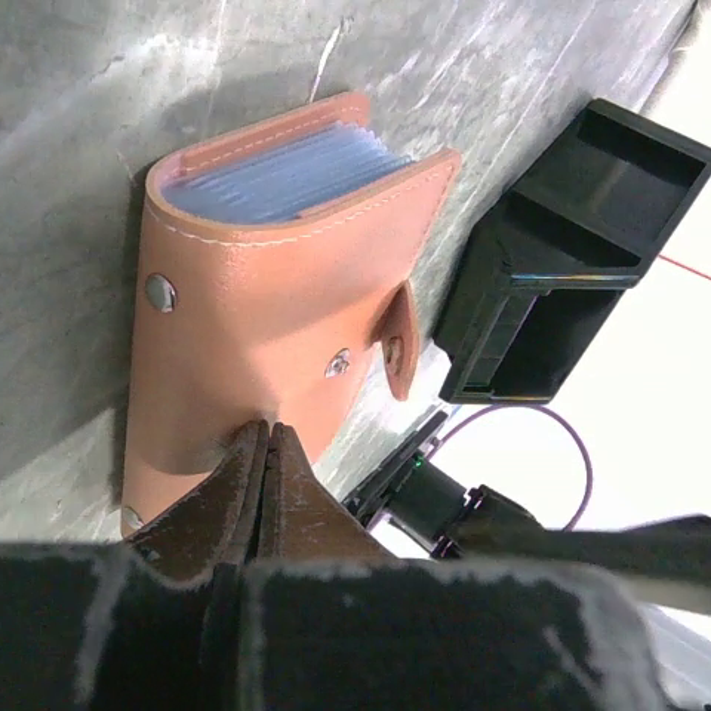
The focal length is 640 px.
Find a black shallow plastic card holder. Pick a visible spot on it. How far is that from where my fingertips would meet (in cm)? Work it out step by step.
Where the fingertips would meet: pixel (271, 434), depth ≈ 14.9 cm
Black shallow plastic card holder: pixel (568, 240), depth ≈ 31.0 cm
Forward = object depth - fingertip depth = 31.0 - 14.9 = 16.1 cm
Right of the fingertips ≈ 13.8 cm
Down from the fingertips ≈ -7.5 cm
Total distance = sqrt(forward^2 + right^2 + down^2) = sqrt(16.1^2 + 13.8^2 + (-7.5)^2) = 22.5 cm
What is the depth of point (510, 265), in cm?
29.7
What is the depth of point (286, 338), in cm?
12.8
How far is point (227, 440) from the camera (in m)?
0.139
